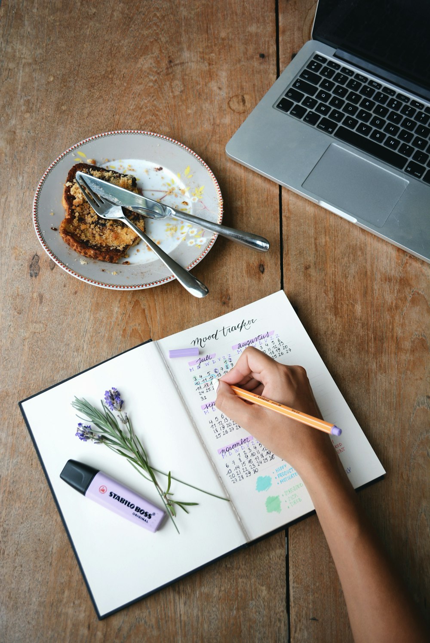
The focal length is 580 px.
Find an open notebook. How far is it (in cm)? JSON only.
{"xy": [185, 452], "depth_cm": 56.1}
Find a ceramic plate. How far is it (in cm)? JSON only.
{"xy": [155, 183], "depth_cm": 66.8}
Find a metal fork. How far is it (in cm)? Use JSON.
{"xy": [156, 249], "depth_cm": 61.0}
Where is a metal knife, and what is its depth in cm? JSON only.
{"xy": [170, 211], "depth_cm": 63.6}
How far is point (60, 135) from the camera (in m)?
0.708
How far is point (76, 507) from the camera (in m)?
0.539
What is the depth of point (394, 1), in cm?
64.7
